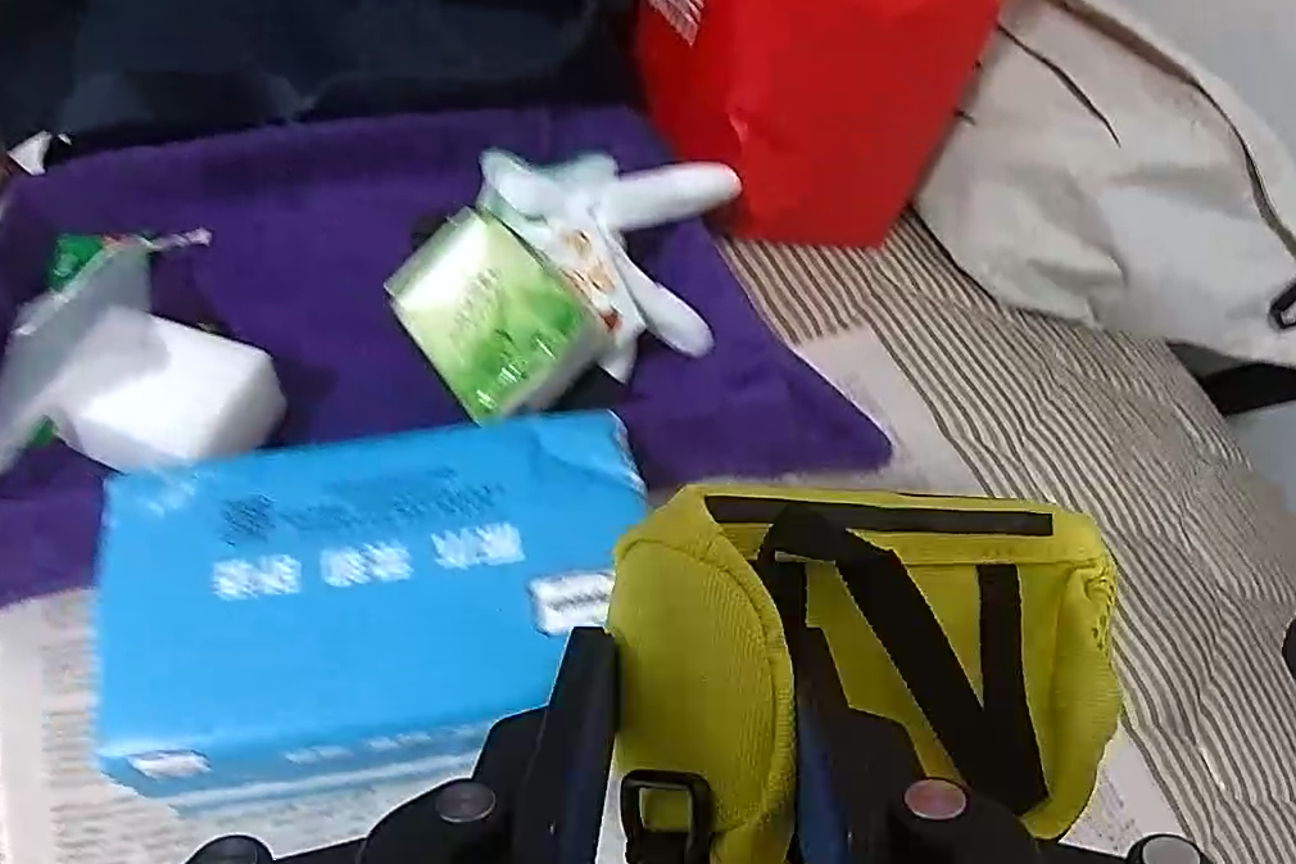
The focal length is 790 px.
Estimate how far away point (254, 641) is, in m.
0.16
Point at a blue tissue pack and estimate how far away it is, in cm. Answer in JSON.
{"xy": [318, 615], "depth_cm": 17.0}
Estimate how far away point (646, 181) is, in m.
0.32
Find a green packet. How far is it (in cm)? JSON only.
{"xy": [483, 303], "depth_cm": 27.5}
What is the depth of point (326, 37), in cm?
35.0
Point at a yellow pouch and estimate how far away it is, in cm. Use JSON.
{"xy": [960, 615], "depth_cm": 13.4}
